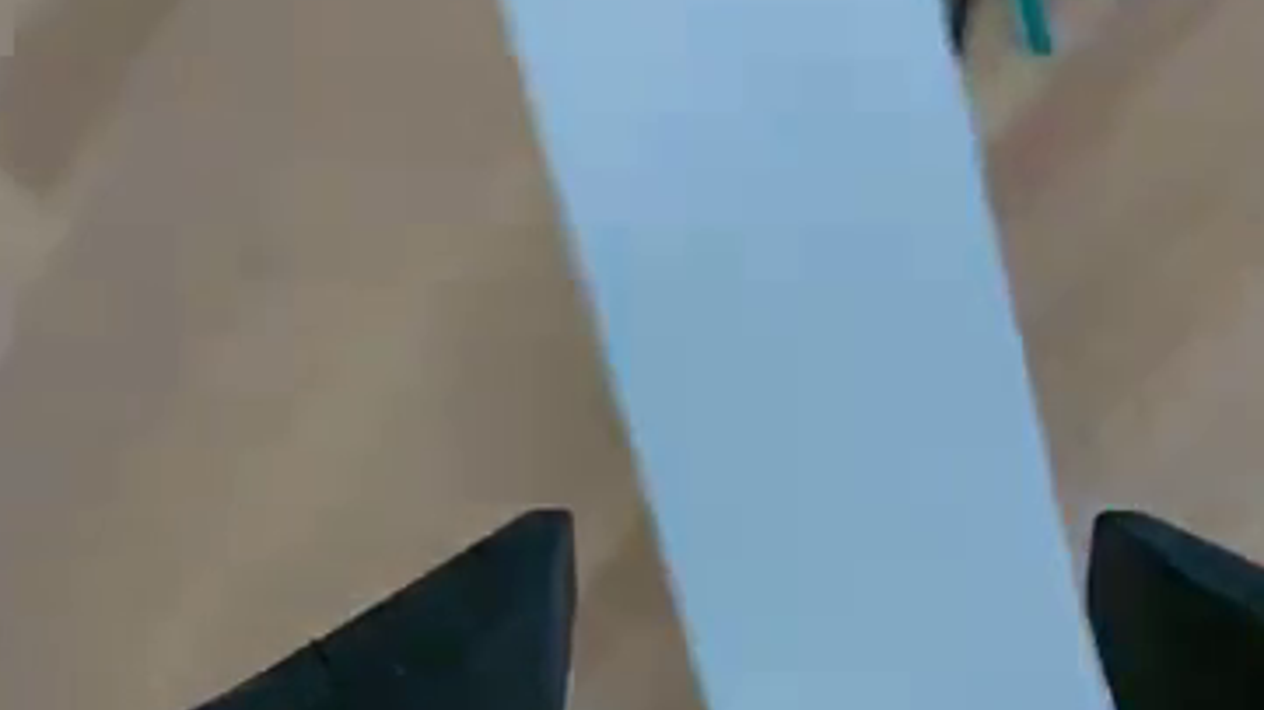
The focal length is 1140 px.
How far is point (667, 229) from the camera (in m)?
0.142
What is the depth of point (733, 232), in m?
0.142
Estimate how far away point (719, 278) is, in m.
0.143
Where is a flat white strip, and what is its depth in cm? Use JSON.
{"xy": [789, 351], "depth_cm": 14.5}
